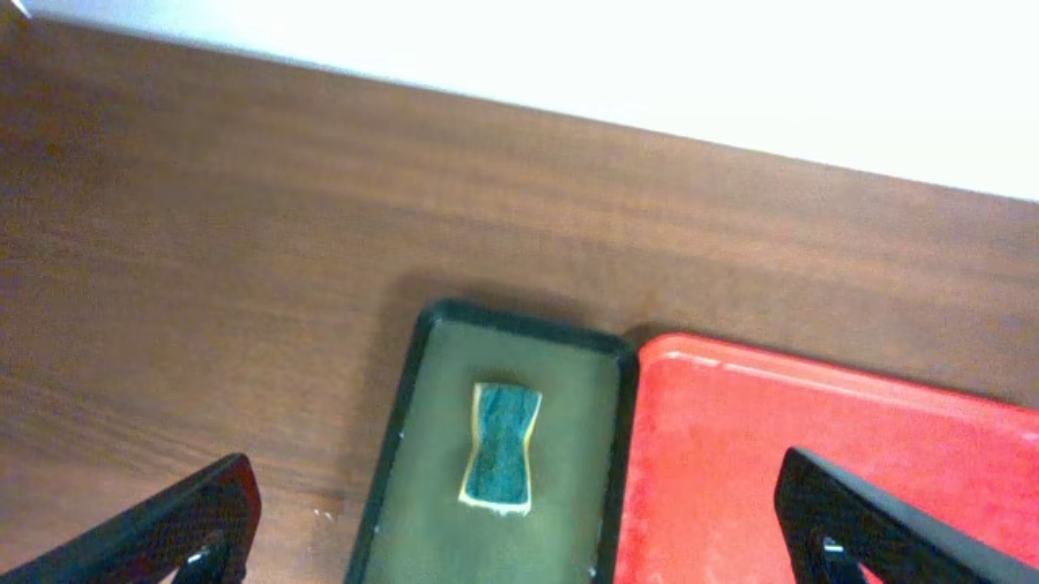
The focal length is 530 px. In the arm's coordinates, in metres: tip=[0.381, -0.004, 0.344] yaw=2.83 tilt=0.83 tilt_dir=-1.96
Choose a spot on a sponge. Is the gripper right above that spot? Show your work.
Sponge: pixel (507, 404)
Spot straight below the gripper: (483, 494)
Offset right in the image ~ 0.016 m
Offset up in the image ~ 0.067 m
Image right, in the arm's axes = (cos(yaw), sin(yaw)) = (cos(2.83), sin(2.83)) = (-0.952, 0.307)
Image up, in the arm's axes = (-sin(yaw), cos(yaw)) = (-0.307, -0.952)
Move = offset right * image right + offset up * image up = 0.016 * (-0.952, 0.307) + 0.067 * (-0.307, -0.952) = (-0.036, -0.059) m
Target = tip + move = (0.381, -0.004) + (-0.036, -0.059) = (0.345, -0.063) m
Length of the move = sqrt((-0.036)**2 + (-0.059)**2) = 0.069 m
Lined up (within 0.02 m)? 0.069 >= 0.02, so no
